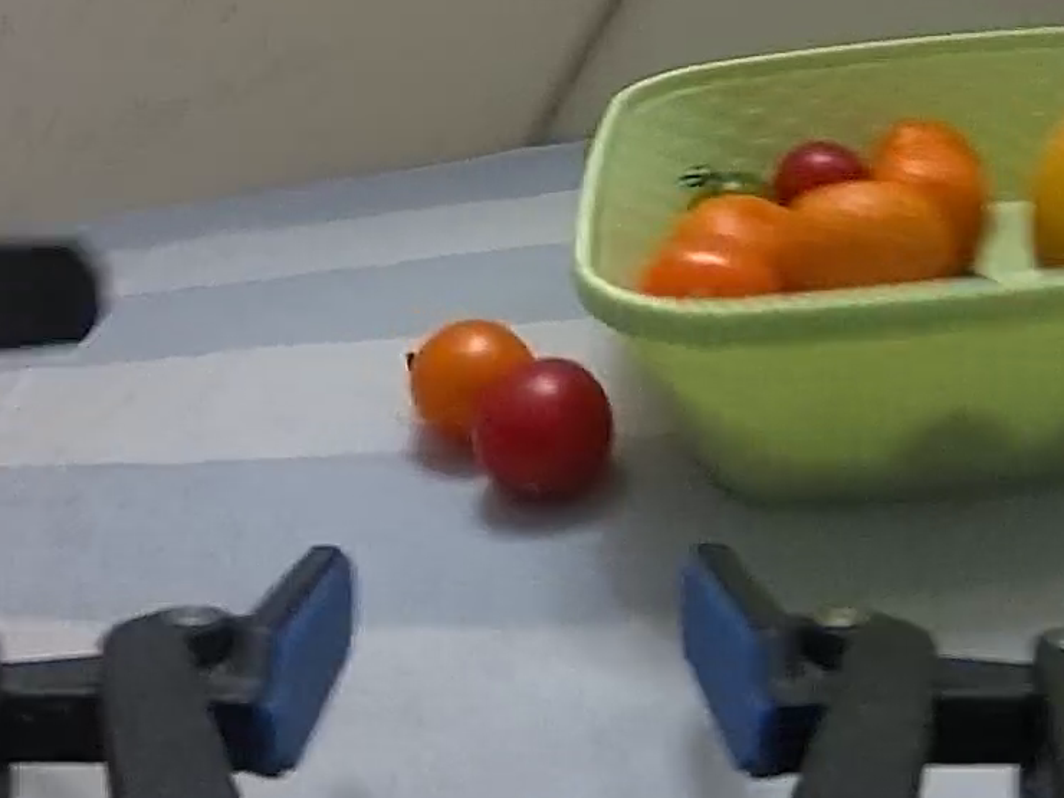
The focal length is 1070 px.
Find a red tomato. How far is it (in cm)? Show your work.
Pixel: (541, 427)
Opposite edges: (543, 360), (543, 501)
Size in pixels = 501 − 360 = 141 px
Real size ≈ 2.7 cm
Distance from the camera = focal length × real size / size in pixels = 1070 × 2.7 / 141 = 20.5 cm
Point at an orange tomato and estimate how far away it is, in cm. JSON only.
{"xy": [853, 233], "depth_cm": 19.3}
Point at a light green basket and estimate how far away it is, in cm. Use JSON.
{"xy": [1021, 370], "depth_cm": 15.6}
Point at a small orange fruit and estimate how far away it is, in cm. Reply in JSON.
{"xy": [693, 272], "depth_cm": 19.4}
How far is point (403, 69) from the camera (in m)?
0.433
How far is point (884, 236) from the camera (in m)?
0.192
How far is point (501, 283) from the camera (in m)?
0.309
